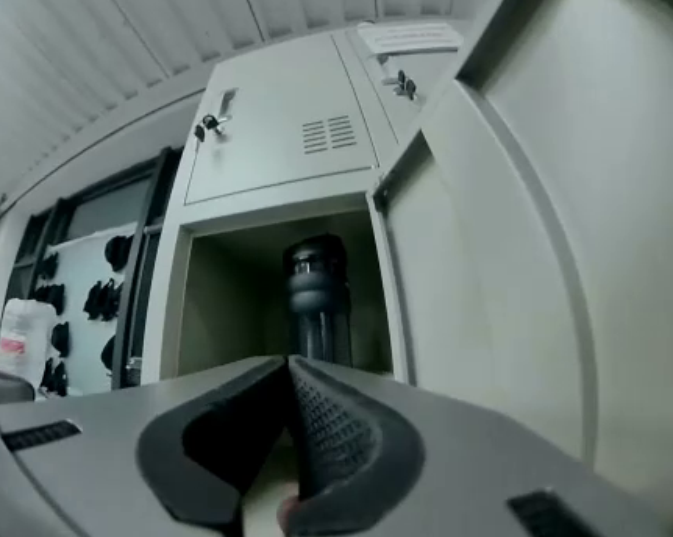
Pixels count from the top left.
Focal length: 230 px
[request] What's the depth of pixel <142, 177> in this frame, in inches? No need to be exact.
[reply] About 60 inches.
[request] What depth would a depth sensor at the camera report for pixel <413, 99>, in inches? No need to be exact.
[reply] About 12 inches.
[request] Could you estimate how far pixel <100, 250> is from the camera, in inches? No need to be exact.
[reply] About 50 inches.
